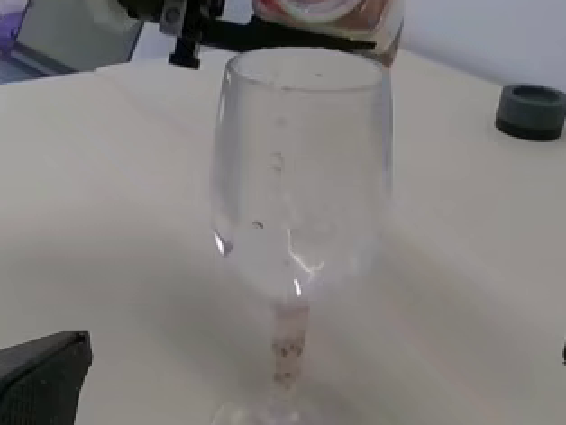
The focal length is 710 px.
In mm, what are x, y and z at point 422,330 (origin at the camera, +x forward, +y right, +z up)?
(401, 79, -68)

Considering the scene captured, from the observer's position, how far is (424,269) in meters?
0.461

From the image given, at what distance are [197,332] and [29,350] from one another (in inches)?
11.91

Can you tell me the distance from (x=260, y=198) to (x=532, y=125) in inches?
19.78

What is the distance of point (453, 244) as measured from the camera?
1.616ft

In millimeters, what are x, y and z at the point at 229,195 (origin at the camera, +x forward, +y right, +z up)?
(250, -19, 5)

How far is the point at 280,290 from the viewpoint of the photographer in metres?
0.261

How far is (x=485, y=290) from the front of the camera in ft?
1.452

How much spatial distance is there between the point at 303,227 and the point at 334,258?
0.018 metres

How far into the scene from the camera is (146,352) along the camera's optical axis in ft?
1.216

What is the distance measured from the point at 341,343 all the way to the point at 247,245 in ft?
0.500

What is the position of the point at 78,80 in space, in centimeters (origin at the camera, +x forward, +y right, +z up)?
(76.2, -21.7, 13.9)

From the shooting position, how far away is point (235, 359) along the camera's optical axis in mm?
368

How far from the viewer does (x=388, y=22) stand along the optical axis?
0.297 meters

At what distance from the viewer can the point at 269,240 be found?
249 mm

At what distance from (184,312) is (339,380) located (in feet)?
0.331

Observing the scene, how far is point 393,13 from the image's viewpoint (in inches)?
11.70

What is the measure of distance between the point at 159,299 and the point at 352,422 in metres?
0.141
